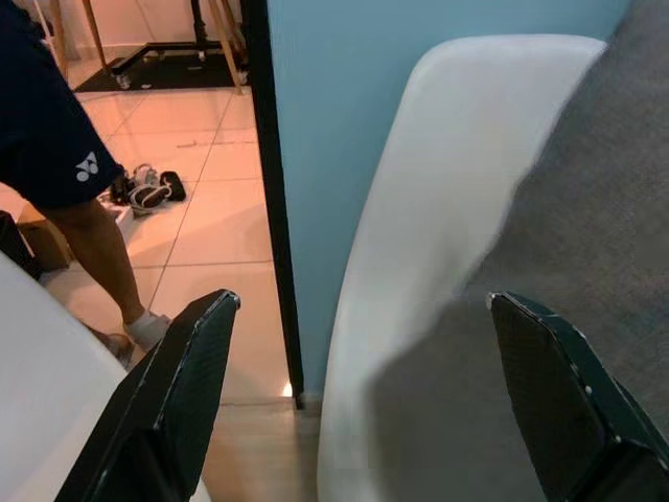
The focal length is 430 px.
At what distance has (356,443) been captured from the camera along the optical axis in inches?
18.95

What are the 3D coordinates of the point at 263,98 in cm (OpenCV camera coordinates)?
(-9.3, -18.4, 52.4)

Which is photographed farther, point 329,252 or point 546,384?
point 329,252

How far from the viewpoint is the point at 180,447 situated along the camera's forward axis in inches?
2.93

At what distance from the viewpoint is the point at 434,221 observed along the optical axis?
0.536 m

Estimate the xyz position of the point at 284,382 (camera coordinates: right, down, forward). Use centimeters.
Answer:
(-12.9, 31.7, 101.2)

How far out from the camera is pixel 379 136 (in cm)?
54.9

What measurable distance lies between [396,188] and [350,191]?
0.097m

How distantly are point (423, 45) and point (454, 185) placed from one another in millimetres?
163

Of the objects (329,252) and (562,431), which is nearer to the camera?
(562,431)

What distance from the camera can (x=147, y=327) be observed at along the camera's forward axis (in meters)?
1.083

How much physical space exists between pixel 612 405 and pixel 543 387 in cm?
1.5

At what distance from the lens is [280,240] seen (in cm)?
67.2

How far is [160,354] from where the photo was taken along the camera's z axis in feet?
0.261

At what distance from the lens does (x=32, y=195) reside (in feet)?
2.522

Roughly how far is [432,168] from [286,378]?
69.5 centimetres

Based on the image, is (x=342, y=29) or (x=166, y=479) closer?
(x=166, y=479)
